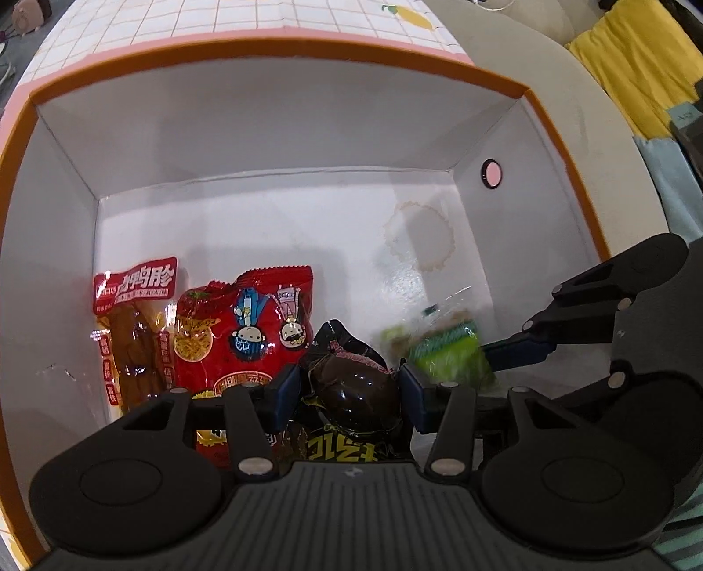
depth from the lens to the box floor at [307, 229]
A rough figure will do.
The box floor at [307, 229] is at a depth of 8in.
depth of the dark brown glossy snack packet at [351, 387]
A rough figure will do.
The dark brown glossy snack packet at [351, 387] is at a depth of 5in.
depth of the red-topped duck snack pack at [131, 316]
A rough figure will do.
The red-topped duck snack pack at [131, 316] is at a depth of 6in.
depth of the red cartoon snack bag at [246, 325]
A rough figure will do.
The red cartoon snack bag at [246, 325] is at a depth of 6in.
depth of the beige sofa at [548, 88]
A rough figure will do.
The beige sofa at [548, 88] is at a depth of 16in.
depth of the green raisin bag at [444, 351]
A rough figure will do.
The green raisin bag at [444, 351] is at a depth of 7in.
